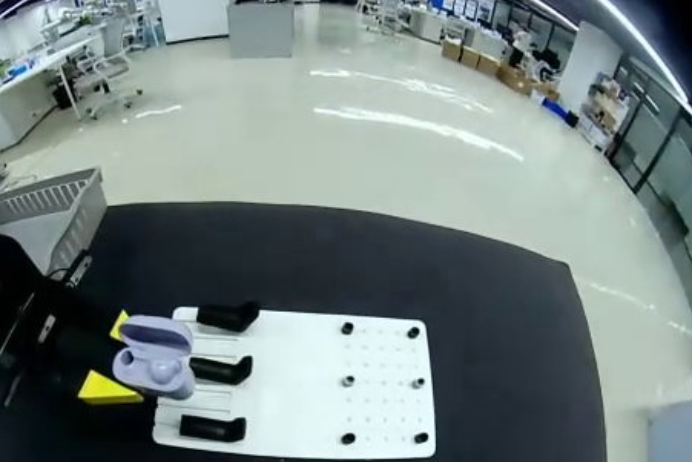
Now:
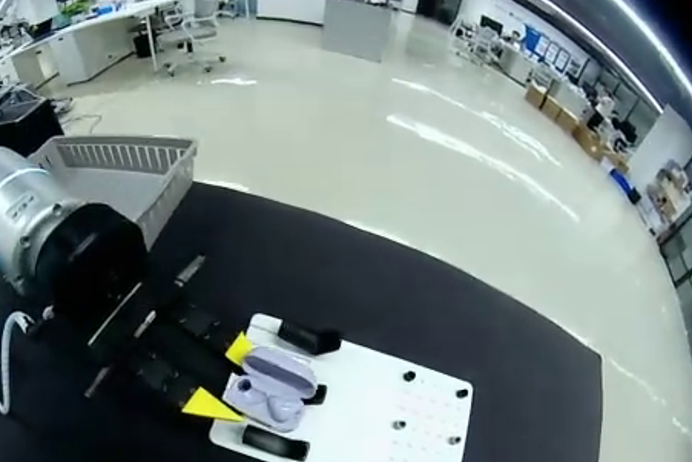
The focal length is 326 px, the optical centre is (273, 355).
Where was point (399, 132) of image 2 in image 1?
[322, 117]
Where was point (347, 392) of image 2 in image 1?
[281, 359]
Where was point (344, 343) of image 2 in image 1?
[265, 311]
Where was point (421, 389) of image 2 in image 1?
[364, 338]
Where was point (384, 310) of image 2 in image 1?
[307, 272]
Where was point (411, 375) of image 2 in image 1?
[349, 327]
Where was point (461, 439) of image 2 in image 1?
[425, 381]
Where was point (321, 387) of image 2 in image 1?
[246, 359]
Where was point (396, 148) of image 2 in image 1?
[323, 133]
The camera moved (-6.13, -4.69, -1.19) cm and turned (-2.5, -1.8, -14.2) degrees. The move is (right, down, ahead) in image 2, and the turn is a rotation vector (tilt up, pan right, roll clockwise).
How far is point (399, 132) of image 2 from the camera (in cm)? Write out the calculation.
Same point in image 1: (322, 117)
Lens distortion: too large to triangulate
Depth ≈ 170.2 cm
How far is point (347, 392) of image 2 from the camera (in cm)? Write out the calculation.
Same point in image 1: (281, 359)
Lens distortion: small
Without the rotation = (281, 359) rotated by (2.5, 1.8, 14.2) degrees = (292, 348)
Shift in x = 292 - 347 = -55 px
Pixels from centre = 292 - 273 = 19 px
Depth = (focal length · move right - pixels from centre · move ahead) / shift = (326 · (-6.13) - 19 · (-1.19)) / (-55) = (-1998.38 - (-22.61)) / (-55) = -1975.77 / (-55) = 35.9 cm
